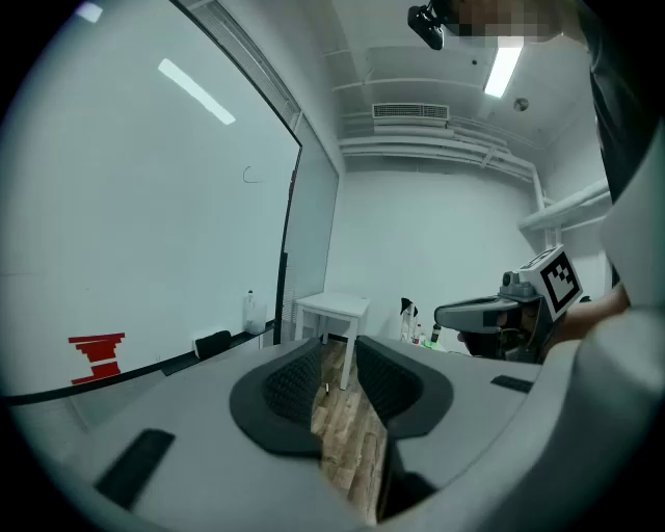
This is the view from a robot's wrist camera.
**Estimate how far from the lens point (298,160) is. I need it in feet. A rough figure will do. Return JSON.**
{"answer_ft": 2}

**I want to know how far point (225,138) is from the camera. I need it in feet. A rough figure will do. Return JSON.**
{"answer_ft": 1}

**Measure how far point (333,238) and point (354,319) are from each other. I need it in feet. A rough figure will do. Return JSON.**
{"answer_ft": 4}

